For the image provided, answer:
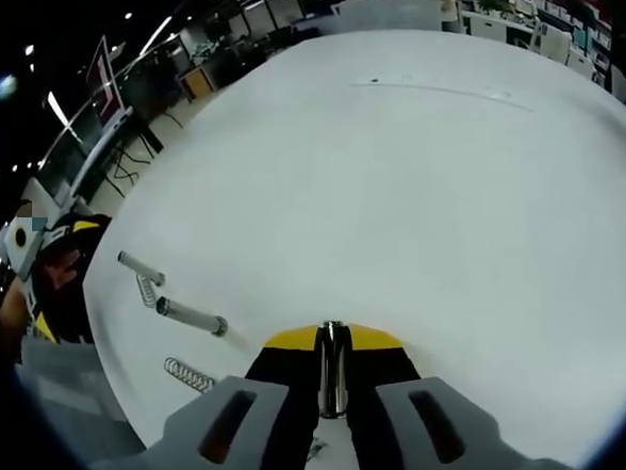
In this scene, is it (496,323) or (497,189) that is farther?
(497,189)

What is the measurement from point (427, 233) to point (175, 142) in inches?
23.15

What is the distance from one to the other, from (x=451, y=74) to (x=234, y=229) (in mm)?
428

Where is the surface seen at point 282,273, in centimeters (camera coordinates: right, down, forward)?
(-2.3, 2.9, 16.8)

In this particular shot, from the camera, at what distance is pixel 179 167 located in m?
0.353

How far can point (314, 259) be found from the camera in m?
0.166

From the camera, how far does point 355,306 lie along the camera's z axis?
0.138 metres

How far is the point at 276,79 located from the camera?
1.509ft

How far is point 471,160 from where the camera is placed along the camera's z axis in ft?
0.540

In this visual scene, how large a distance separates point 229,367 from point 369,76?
45.2 cm

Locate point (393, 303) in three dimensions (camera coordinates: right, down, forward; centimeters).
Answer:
(5.0, 4.3, 13.1)

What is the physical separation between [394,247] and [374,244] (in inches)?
0.58

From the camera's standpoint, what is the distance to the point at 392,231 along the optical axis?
0.513ft

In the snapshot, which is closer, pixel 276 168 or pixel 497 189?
pixel 497 189

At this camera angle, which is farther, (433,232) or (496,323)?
(433,232)

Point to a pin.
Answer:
[332,369]

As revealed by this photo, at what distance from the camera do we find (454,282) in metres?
0.122

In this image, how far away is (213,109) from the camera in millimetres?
491
